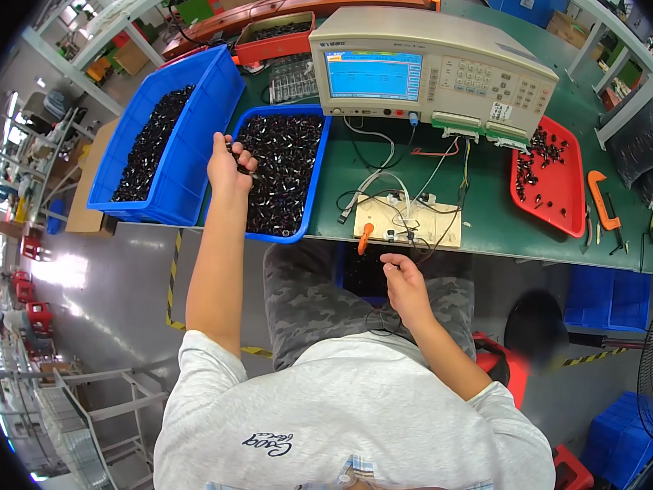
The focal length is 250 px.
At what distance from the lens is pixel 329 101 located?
1.295 feet

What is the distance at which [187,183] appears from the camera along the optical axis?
485 mm

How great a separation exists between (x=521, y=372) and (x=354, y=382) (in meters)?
0.67

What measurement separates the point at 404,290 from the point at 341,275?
0.75m

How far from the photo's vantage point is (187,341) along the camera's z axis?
12.54 inches

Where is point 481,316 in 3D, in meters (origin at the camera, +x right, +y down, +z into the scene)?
(0.768, 0.358, 1.037)

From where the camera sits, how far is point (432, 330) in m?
0.38

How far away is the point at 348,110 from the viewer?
1.377ft

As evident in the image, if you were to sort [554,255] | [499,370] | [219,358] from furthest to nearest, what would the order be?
[499,370] → [554,255] → [219,358]

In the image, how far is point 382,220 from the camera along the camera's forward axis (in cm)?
44.8

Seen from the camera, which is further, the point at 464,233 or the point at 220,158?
the point at 464,233

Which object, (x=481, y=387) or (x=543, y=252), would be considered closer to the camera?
(x=481, y=387)

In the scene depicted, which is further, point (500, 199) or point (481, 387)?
point (500, 199)

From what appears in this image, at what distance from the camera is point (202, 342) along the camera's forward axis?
31.3 centimetres

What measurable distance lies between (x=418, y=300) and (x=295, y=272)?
1.228 feet

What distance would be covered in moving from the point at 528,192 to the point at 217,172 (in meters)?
0.62

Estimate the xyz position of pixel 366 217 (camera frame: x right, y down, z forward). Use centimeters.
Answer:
(7.3, -5.0, 45.6)

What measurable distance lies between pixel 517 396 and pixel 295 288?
77.3 cm

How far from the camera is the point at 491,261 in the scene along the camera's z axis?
1.04 metres

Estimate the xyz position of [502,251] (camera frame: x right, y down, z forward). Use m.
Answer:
(0.349, 0.012, 0.408)

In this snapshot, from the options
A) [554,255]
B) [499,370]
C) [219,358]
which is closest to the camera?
[219,358]

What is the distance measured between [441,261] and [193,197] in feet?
2.03

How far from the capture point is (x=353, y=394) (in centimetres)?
33.3
